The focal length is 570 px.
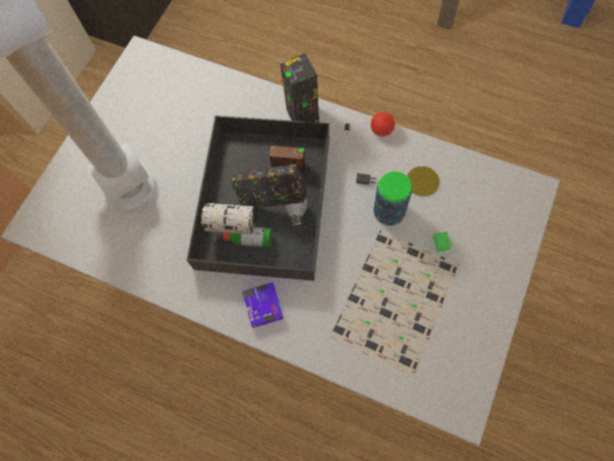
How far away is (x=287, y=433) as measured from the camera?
1910 millimetres

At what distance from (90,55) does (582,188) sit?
2.145 m

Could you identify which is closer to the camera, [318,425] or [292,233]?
[292,233]

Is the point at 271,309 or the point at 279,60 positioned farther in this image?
the point at 279,60

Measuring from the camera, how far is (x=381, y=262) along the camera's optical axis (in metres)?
1.385

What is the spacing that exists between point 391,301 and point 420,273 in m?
0.100

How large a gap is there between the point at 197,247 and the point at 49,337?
100.9 cm

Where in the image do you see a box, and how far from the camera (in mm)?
(287, 157), 1420 mm

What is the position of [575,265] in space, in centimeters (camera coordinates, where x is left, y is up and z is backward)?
(-98.4, -12.8, -208.2)

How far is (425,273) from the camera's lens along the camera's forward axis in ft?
4.496

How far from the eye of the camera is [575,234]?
6.974ft

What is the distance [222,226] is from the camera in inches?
52.59

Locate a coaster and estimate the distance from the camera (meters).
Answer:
(423, 181), 1.458 meters

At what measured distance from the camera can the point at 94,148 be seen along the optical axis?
1.234 metres

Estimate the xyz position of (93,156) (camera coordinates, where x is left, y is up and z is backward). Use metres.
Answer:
(0.473, 0.165, -1.257)

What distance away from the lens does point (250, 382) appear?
1977 millimetres

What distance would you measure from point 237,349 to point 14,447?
81.6 centimetres

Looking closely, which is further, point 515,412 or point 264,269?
point 515,412

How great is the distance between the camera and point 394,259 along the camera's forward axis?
4.548 ft
